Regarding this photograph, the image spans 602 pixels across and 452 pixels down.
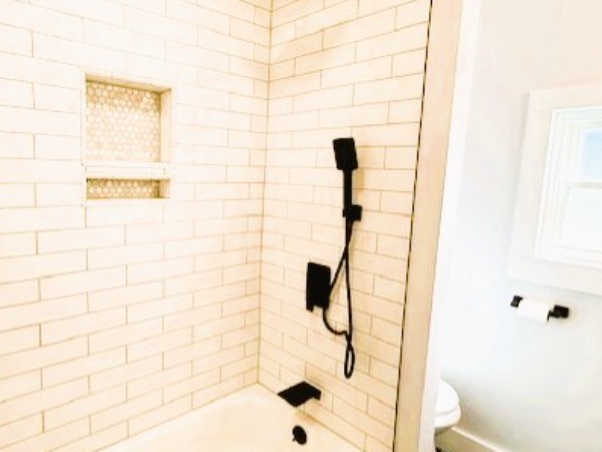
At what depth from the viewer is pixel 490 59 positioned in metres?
2.22

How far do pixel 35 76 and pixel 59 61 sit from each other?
4.0 inches

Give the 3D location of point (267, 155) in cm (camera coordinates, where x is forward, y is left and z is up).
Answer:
(199, 20, 37)

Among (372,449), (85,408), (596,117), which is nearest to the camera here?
(85,408)

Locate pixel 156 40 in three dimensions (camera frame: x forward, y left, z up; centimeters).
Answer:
(145, 60, 76)

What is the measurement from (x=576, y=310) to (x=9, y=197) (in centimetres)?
245

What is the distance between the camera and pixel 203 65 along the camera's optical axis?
1.64m

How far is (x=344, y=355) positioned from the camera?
1.78m

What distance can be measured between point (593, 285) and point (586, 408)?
0.57 meters

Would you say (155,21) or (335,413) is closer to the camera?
(155,21)

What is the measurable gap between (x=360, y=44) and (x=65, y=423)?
1929mm

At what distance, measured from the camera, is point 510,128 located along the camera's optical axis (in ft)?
7.21

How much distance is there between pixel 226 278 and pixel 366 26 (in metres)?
1.29

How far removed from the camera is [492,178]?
2.27 m

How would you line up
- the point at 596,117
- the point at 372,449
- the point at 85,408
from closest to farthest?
the point at 85,408, the point at 372,449, the point at 596,117

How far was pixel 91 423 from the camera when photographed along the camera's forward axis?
1.45 metres

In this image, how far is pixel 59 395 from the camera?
1.34 metres

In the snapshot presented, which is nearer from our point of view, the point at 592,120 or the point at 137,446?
the point at 137,446

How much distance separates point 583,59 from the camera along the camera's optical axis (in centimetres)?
197

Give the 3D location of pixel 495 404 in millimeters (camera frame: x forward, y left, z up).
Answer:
(2315, -986, -947)

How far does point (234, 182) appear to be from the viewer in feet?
6.11

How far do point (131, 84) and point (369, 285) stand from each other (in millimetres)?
1288

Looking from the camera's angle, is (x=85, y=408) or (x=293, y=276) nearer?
(x=85, y=408)
